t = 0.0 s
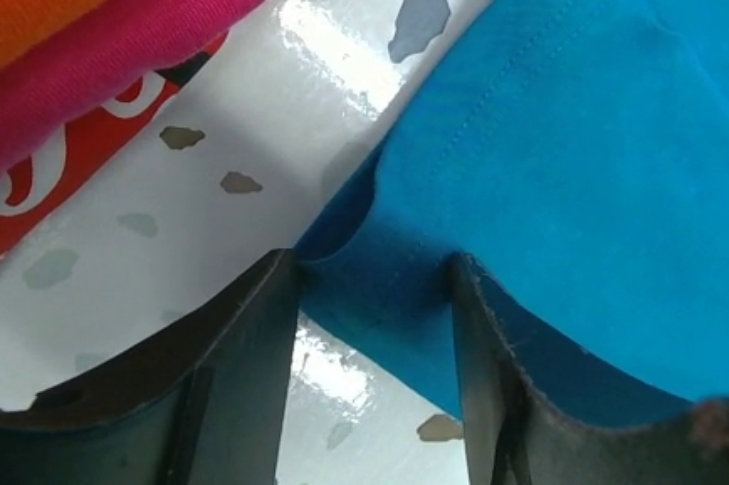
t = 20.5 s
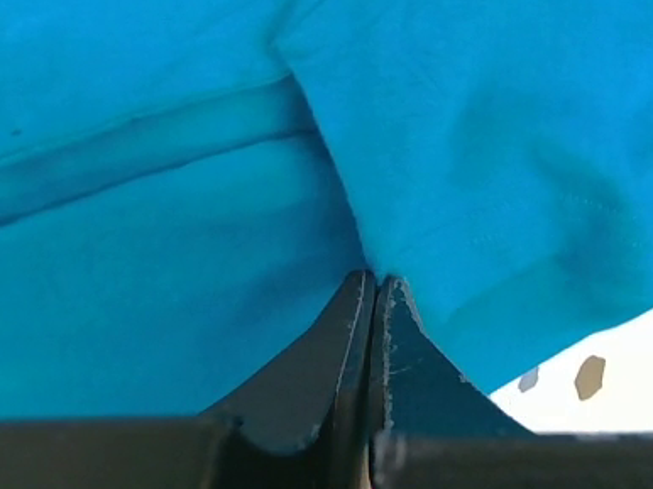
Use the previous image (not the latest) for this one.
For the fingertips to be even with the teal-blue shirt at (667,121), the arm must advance 4.8 centimeters.
